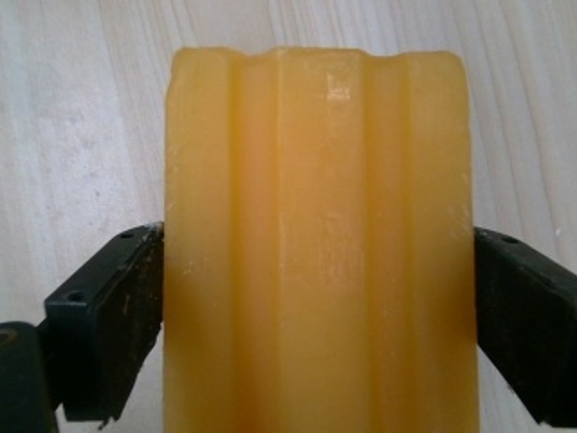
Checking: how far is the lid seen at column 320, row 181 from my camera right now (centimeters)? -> 7.8
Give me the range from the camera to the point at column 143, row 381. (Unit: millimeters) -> 164
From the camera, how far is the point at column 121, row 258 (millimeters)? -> 76
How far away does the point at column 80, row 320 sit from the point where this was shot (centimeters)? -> 6.2
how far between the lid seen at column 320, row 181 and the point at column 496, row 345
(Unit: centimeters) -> 5.0
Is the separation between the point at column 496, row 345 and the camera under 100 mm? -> yes
